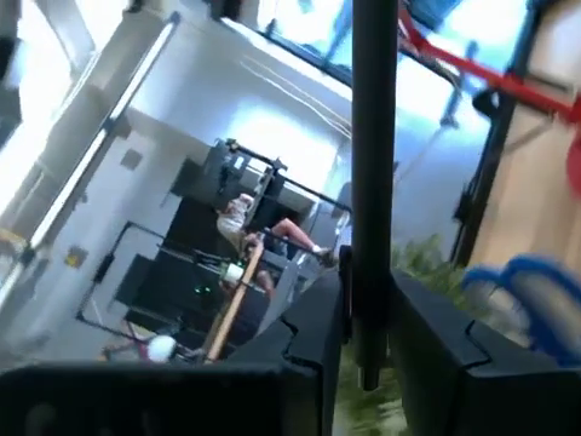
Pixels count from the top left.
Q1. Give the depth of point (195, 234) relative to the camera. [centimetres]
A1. 354.7 cm

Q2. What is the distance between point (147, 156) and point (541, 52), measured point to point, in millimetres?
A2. 3873 mm

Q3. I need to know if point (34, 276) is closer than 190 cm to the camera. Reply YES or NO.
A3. NO

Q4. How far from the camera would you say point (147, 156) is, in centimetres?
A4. 398.4 cm

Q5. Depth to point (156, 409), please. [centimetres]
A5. 3.7 cm

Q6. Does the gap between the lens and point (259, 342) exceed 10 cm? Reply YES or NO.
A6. NO

